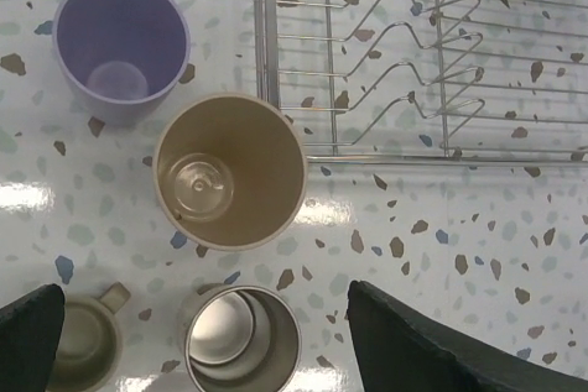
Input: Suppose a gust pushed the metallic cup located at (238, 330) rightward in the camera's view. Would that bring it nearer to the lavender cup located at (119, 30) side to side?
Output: no
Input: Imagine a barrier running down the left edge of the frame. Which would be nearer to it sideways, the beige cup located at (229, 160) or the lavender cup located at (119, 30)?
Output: the lavender cup
